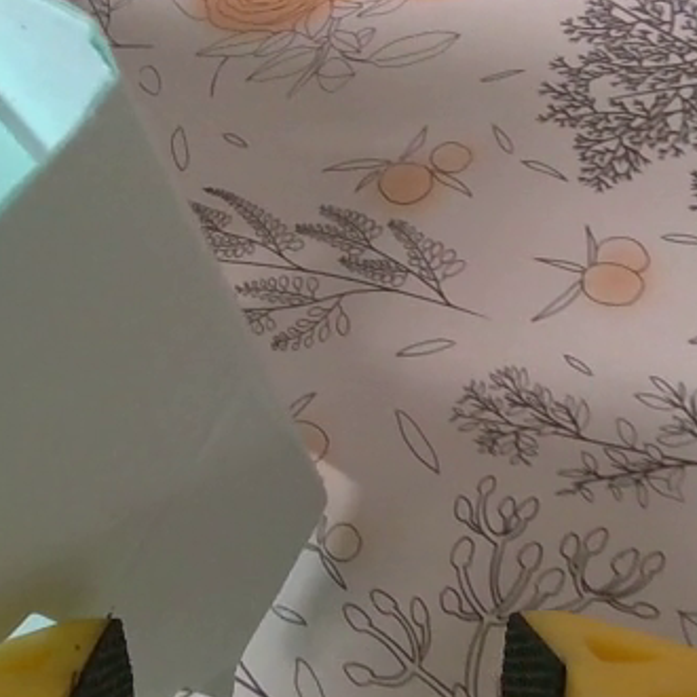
Input: How far from the tips of my gripper is the light blue paper box @ (74, 372)? Answer in a sentence.
Output: I'd put it at 1.7 inches.
